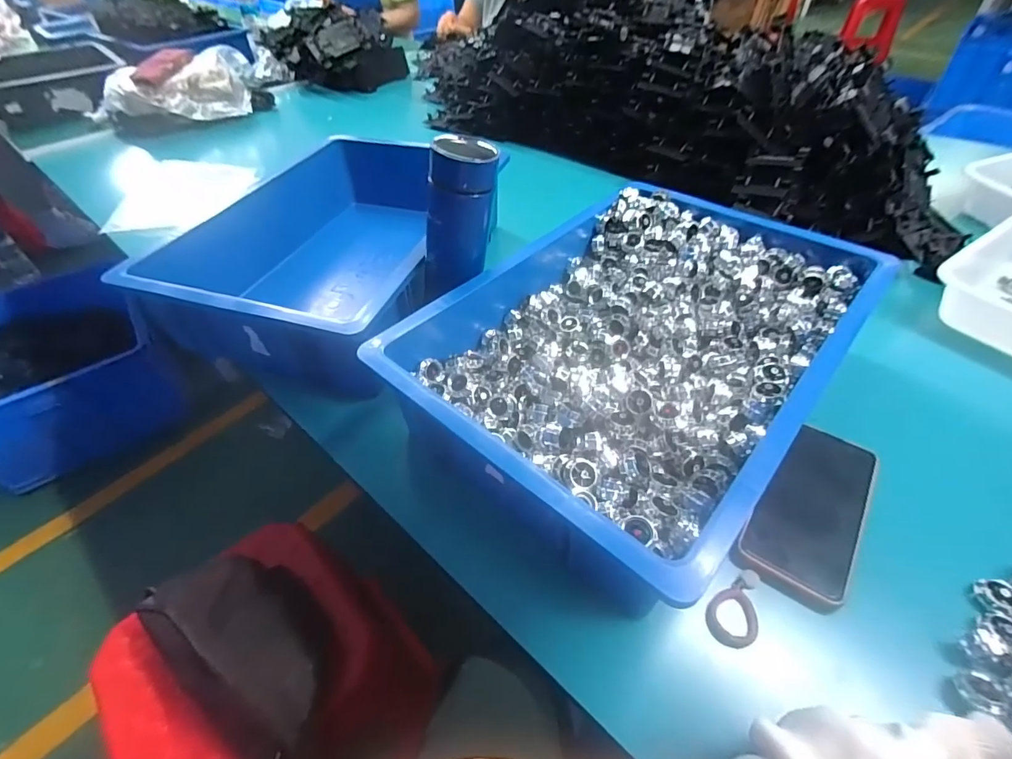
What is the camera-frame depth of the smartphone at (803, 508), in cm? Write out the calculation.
Edge pixels: (859, 446), (779, 590)
True size parallel to the image plane ≈ 13.8 cm
Size in the image = sqrt((859 - 779)^2 + (590 - 446)^2) = 165 px
Focal length ≈ 470 px
Distance from the camera = focal length * true size / size in the image = 470 * 13.8 / 165 = 39.3 cm
